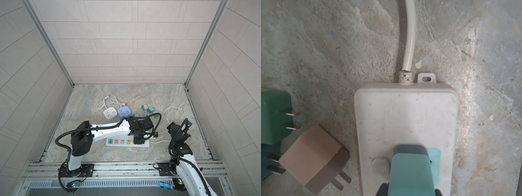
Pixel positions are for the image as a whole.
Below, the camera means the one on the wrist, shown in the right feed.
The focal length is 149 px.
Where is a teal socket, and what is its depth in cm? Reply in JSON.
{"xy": [436, 157], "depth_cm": 12.0}
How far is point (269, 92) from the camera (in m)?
0.129
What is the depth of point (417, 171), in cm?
8.7
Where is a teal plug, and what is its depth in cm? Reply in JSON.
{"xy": [410, 185], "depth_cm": 7.8}
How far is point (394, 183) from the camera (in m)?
0.079
